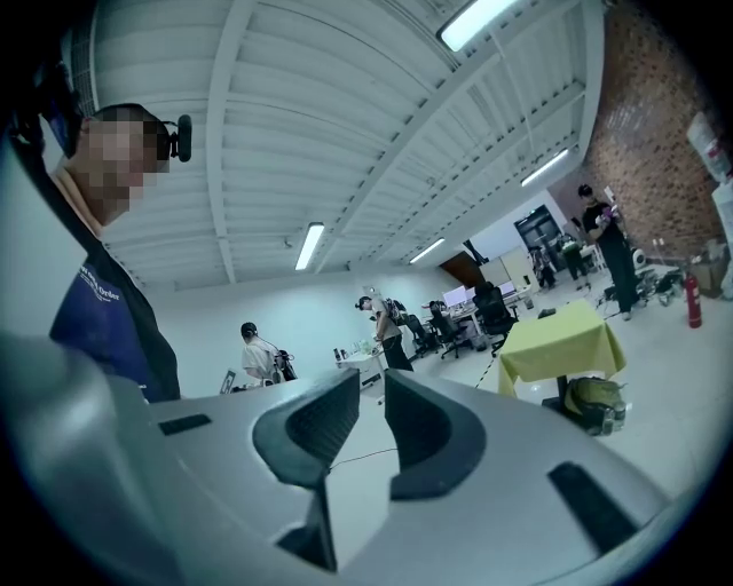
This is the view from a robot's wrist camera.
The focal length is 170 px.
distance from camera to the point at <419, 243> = 15.5 ft
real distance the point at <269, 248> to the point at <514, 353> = 10.8 ft
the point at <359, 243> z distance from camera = 12.1 ft
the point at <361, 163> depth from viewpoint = 5.8 ft
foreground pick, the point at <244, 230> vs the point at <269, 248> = The point at <244, 230>
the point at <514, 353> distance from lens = 2.5 ft
